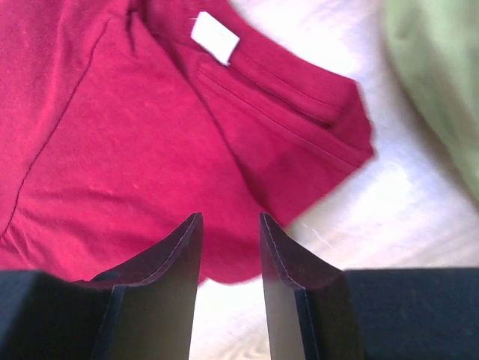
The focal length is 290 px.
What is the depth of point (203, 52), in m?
0.183
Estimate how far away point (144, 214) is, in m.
0.212
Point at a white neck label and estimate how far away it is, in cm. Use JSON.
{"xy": [210, 34], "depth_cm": 18.0}
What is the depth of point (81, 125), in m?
0.207
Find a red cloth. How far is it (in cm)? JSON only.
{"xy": [130, 134], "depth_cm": 19.9}
